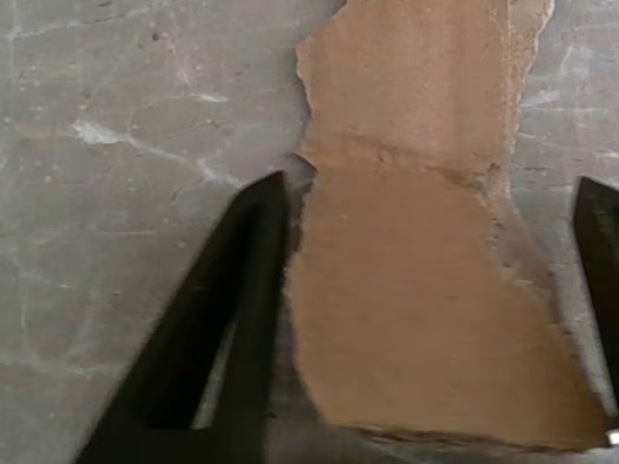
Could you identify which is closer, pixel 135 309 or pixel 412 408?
pixel 412 408

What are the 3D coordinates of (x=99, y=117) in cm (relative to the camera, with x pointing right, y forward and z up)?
(-4.2, 15.8, 2.3)

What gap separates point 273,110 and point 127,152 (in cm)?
3.0

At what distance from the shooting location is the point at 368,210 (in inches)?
5.24

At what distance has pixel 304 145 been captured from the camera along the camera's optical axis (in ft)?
0.486

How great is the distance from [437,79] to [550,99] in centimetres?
2.6

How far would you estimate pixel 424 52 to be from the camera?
15.0 centimetres

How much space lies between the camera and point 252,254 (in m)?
0.122

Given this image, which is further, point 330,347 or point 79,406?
point 79,406

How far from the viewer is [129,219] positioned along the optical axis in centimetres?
15.2

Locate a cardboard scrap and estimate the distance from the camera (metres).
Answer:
[436,154], 0.145 metres

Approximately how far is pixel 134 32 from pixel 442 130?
67 mm

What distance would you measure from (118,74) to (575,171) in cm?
9.5

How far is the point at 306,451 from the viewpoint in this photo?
5.55 inches

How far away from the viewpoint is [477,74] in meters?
0.149

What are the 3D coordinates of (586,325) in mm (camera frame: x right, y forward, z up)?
(53, 144, -18)

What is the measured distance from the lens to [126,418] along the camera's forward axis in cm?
9.3
